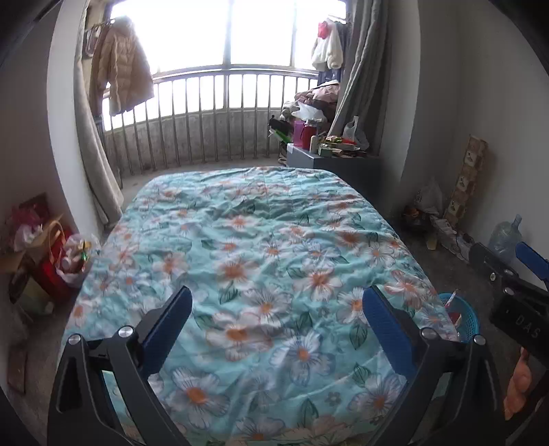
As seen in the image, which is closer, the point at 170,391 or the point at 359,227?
the point at 170,391

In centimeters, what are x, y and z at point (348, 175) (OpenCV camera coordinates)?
(45.4, -34.4, 121.9)

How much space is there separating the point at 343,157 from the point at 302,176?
725 millimetres

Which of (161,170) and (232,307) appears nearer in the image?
(232,307)

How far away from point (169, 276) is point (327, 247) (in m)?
0.252

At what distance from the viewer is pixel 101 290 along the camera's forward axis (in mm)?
236

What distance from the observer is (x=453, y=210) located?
114.9 centimetres

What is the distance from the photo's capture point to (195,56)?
1466mm

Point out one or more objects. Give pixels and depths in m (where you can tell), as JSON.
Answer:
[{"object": "floral bed cover", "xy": [274, 233], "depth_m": 0.373}, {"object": "blue plastic trash basket", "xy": [466, 316]}]

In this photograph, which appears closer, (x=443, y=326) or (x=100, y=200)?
(x=443, y=326)

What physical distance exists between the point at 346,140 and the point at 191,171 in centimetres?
153.6

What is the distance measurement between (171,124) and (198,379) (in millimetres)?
2324

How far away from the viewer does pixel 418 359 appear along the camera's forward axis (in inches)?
2.15

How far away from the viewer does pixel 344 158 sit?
3.738 ft

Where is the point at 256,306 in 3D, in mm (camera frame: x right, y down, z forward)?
(-22, 94, 249)

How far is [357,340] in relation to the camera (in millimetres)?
213

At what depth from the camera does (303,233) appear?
0.371m

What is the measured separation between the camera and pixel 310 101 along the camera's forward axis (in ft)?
4.858
